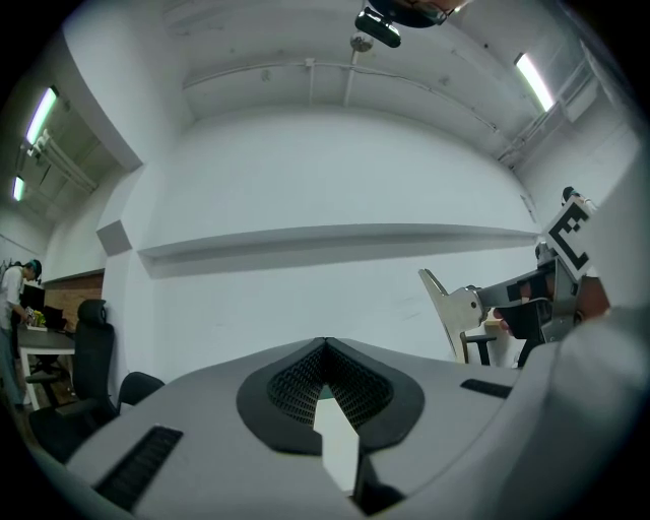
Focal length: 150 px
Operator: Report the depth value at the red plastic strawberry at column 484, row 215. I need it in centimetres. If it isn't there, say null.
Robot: null
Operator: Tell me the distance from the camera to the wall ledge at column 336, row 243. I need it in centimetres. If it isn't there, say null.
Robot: 92.7
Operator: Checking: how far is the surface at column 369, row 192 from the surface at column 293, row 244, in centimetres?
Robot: 54.9
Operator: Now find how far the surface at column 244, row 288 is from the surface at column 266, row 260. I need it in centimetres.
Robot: 20.4
